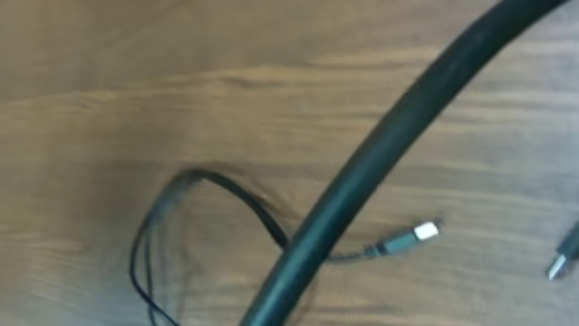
Is pixel x=524, y=91 more than 200mm from where the picture was taken? Yes
Find the distance between pixel x=248, y=217 and the camera. (in mm) Tell me briefly. 471mm, roughly.
how far between pixel x=65, y=241 and pixel x=518, y=304
(in mm) Answer in a sentence. I'd say 486mm.
Estimate the distance between the camera and pixel x=65, y=241. (in mm) Tell me briefly. Approximately 653mm.
Tell me the depth offset from pixel x=232, y=158 to pixel x=73, y=75. (in mm) Tell me briefly. 131mm, approximately.
Need to know the nearer one: pixel x=63, y=178 or pixel x=518, y=304. Answer in a sentence. Pixel x=518, y=304 is nearer.
